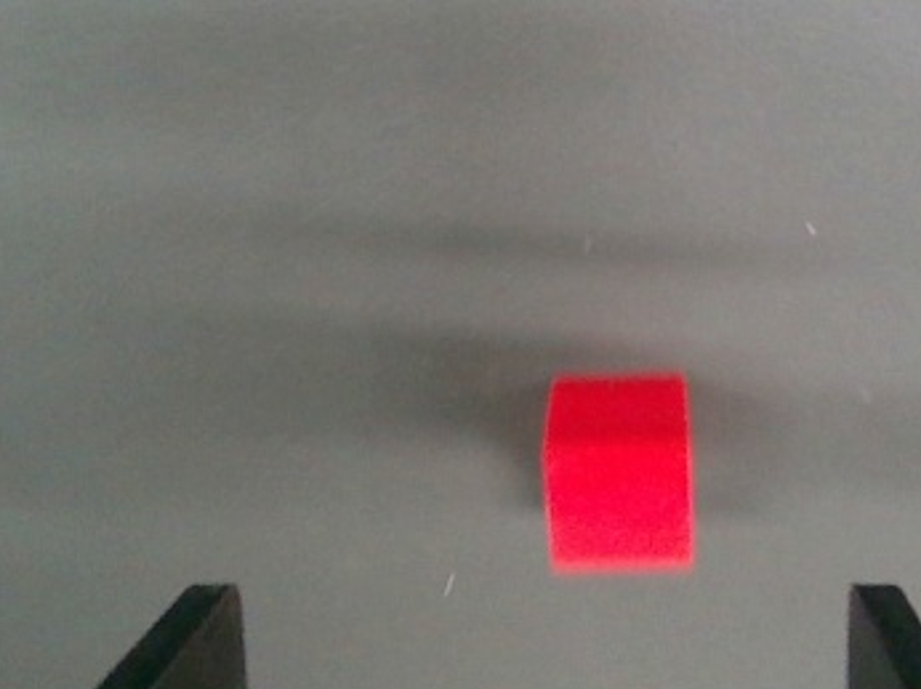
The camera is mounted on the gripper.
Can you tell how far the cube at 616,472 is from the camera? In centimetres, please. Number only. 23.5
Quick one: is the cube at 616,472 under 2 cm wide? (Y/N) N
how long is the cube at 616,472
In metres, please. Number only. 0.049
